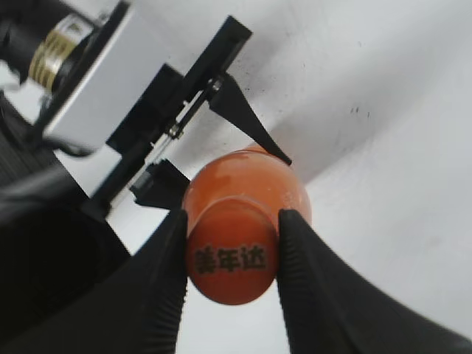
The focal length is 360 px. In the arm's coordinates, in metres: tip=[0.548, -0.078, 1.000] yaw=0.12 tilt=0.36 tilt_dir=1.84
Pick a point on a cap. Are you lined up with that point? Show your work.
Cap: at (232, 258)
Going straight down, the gripper lands at: (234, 239)
Gap right in the image ~ 0.001 m
Gap up in the image ~ -0.002 m
Image right, in the arm's axes = (cos(yaw), sin(yaw)) = (cos(0.12), sin(0.12)) = (0.993, 0.120)
Image up, in the arm's axes = (-sin(yaw), cos(yaw)) = (-0.120, 0.993)
Move = gap right * image right + gap up * image up = 0.001 * (0.993, 0.120) + (-0.002) * (-0.120, 0.993) = (0.001, -0.002) m
Goal = tip + move = (0.548, -0.078) + (0.001, -0.002) = (0.549, -0.080) m
Distance to move = sqrt(0.001**2 + (-0.002)**2) = 0.002 m
Lined up (within 0.02 m)? 0.002 < 0.02, so yes
